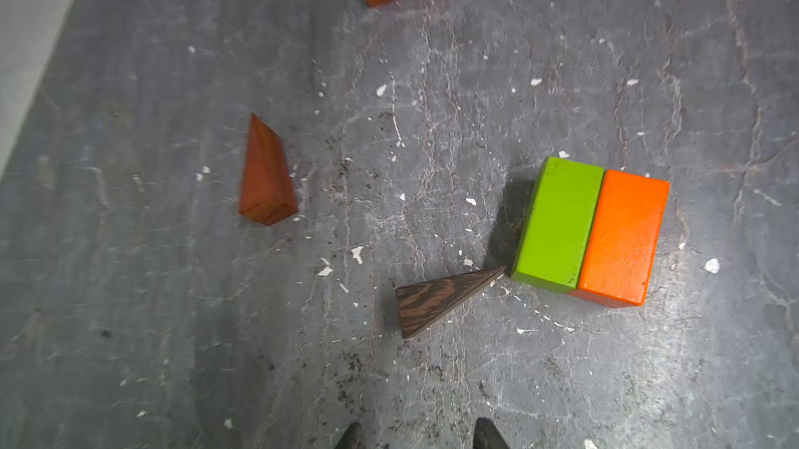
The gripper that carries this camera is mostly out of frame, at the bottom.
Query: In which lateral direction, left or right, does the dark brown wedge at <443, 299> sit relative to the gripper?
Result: My answer: right.
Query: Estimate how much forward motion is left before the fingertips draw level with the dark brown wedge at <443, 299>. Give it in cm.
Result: The dark brown wedge at <443, 299> is 7.4 cm ahead.
